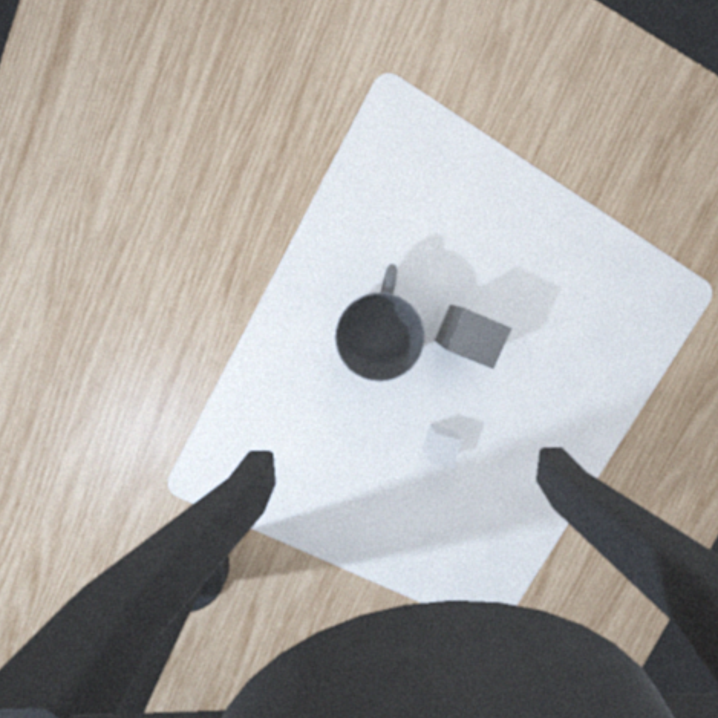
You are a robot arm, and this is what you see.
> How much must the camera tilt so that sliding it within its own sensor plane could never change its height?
about 10 deg
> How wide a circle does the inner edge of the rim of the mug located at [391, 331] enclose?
about 8.0 cm
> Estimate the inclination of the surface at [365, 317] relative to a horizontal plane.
about 0 deg
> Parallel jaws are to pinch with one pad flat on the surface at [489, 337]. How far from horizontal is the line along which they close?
about 90 deg
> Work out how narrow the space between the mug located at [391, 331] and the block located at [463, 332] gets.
about 2.2 cm
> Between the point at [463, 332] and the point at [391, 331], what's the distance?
about 8.8 cm
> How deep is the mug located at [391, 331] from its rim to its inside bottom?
about 6.4 cm
